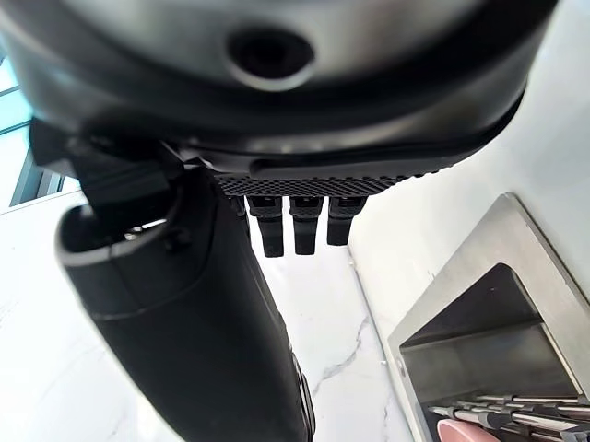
From this vantage point, how far off is pixel (295, 282) (cm)? Roughly is fine.
Answer: 59 cm, roughly.
What's the 3D distance pixel (489, 384) to pixel (530, 140) (cm)? Roughly is fine.
Answer: I'd say 14 cm.
What's the distance to pixel (382, 354) from the camera position (cm)? Roughly is fine.
Answer: Depth: 51 cm.
Is pixel (23, 329) at a shallower depth than pixel (530, 140)?
Answer: No
whats closer to the camera pixel (95, 367) or pixel (489, 384)
Answer: Going with pixel (489, 384).
